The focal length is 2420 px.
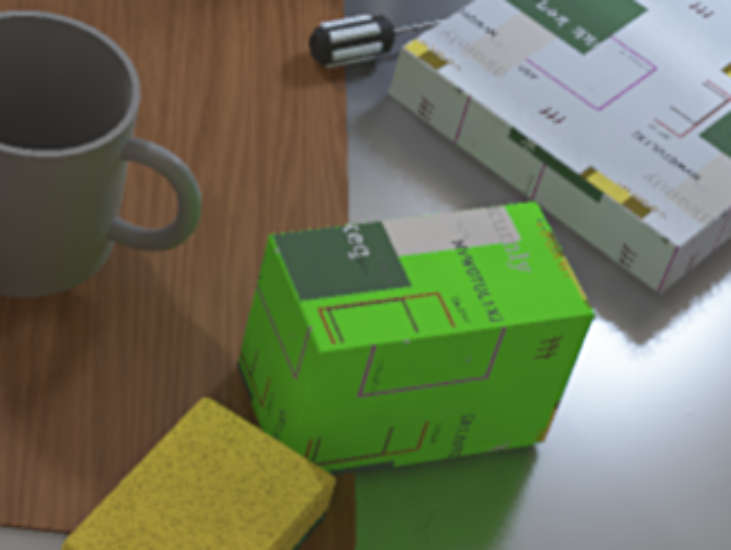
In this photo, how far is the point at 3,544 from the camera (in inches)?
36.75

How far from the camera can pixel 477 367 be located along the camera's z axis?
3.160ft

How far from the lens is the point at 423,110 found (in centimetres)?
114.4

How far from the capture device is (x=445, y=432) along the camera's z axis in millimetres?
990

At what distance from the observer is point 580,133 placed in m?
1.116

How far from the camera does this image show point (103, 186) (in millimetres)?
993

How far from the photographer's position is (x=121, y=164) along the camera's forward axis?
39.30 inches
